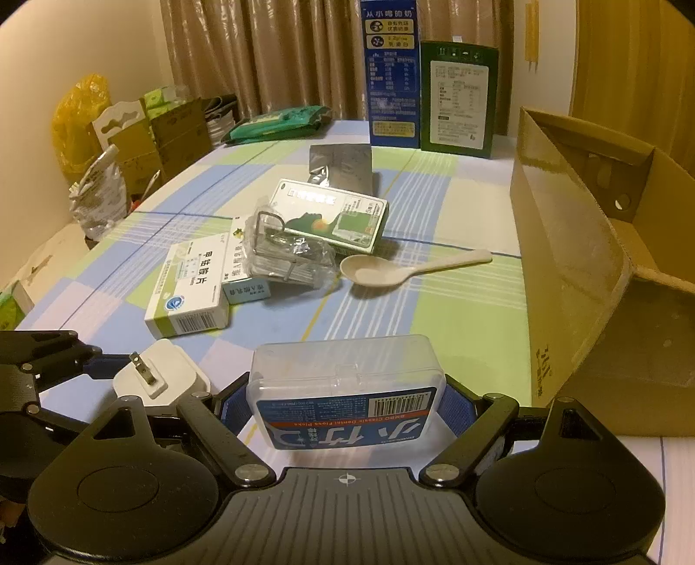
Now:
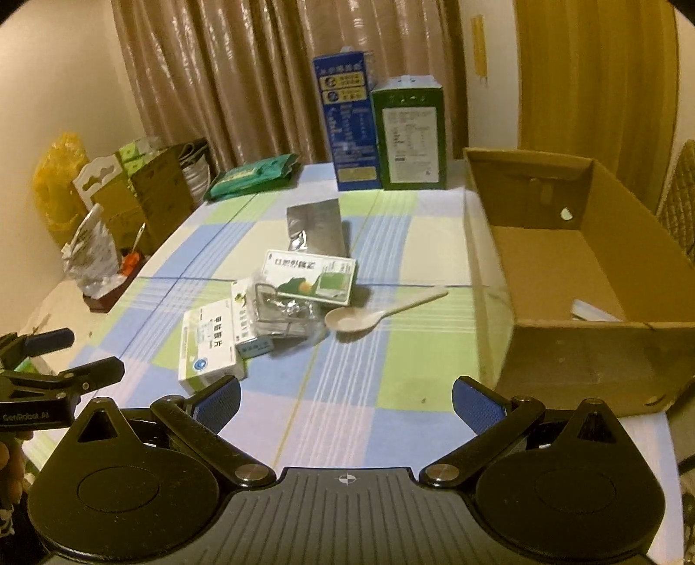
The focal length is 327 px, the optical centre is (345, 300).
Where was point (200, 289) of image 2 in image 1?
[197, 226]
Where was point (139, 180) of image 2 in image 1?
[160, 125]
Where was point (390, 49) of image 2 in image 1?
[438, 27]
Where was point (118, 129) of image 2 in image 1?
[147, 78]
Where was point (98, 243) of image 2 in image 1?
[109, 185]
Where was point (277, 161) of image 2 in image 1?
[306, 109]
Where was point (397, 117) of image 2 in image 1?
[446, 71]
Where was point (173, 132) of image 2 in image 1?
[203, 86]
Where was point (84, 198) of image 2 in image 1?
[102, 140]
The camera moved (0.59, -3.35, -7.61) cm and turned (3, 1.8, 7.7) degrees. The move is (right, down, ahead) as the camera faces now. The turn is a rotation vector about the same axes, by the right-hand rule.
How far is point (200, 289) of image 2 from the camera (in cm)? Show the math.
In image 1: (197, 226)
Lens distortion: too large to triangulate
Depth ≈ 46.4 cm
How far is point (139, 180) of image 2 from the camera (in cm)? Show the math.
In image 1: (160, 125)
Lens distortion: too large to triangulate
Depth ≈ 101.7 cm
